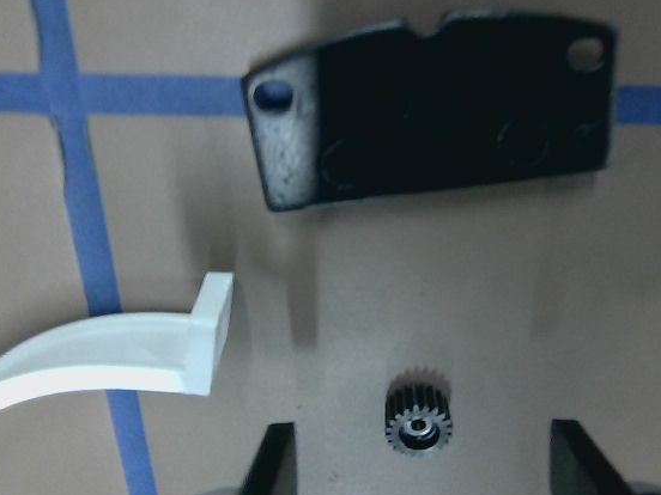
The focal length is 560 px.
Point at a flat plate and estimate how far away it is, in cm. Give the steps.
Location: (429, 105)
Endpoints: (249, 128), (613, 82)
Span in the image = sqrt((613 - 249)^2 + (128 - 82)^2) = 367 px
Physical span: about 8.8 cm
Depth = focal length * physical span / span in the image = 560 * 8.8 / 367 = 13.4 cm
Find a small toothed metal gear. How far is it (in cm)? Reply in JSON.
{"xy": [419, 411], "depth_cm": 17.4}
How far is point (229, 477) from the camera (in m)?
0.193
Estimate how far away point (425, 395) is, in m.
0.177
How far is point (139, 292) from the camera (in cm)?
16.3
